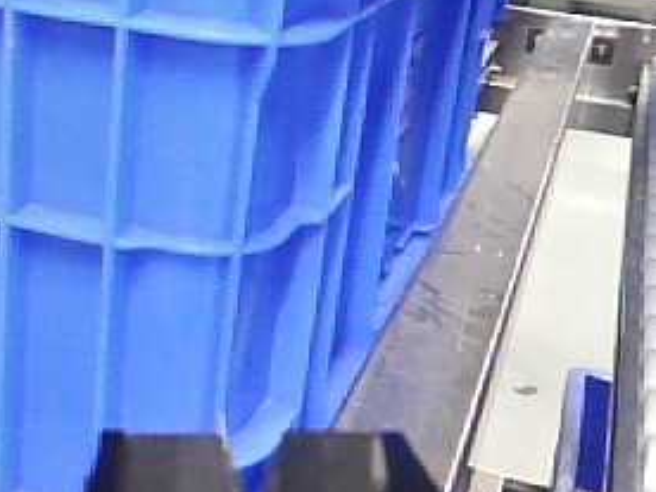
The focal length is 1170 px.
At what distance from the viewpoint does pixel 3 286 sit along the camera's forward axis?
0.872 ft

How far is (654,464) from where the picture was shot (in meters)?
0.383

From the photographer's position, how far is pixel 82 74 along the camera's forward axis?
0.814 feet

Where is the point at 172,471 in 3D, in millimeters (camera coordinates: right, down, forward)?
(-14, 20, 104)

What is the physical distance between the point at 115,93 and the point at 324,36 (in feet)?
0.160

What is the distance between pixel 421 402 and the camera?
1.268 ft

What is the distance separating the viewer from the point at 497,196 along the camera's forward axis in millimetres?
576

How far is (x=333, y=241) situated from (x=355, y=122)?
0.032 m

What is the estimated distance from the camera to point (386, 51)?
337 millimetres

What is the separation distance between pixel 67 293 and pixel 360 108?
0.090 m

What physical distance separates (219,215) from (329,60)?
47 mm

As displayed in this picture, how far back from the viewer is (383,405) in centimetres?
37.9

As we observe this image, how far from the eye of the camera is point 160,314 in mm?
272

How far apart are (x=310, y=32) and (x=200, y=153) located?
1.39 inches

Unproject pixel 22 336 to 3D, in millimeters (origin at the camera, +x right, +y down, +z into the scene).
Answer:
(-73, 22, 279)

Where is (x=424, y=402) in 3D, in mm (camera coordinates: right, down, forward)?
(31, 51, 387)

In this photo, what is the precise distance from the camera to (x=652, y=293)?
487mm

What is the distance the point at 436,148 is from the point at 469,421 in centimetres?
15.7
